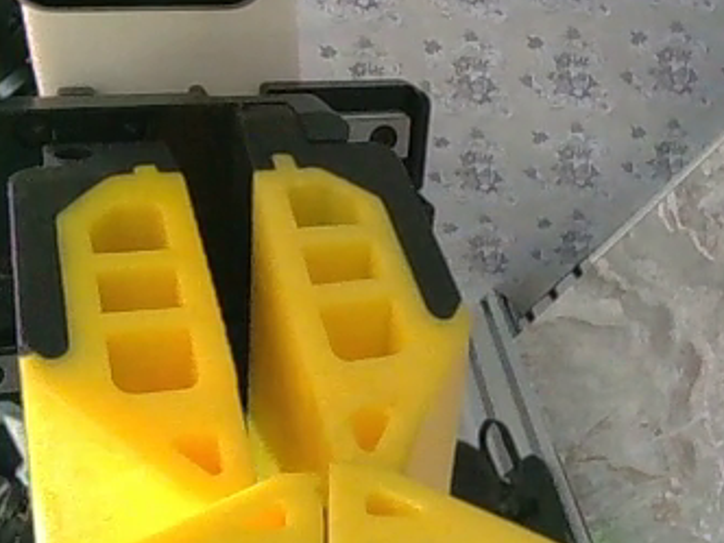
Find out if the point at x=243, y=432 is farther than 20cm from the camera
no
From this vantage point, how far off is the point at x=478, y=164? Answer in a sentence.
The distance from the camera to the point at x=478, y=164 is 76cm.
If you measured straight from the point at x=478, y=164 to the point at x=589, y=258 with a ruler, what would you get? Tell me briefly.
Straight-line distance, the point at x=478, y=164 to the point at x=589, y=258: 13cm.
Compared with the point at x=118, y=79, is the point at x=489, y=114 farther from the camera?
yes
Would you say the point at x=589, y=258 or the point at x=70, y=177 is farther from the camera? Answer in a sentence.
In this photo, of the point at x=589, y=258 and the point at x=70, y=177, the more distant one is the point at x=589, y=258.
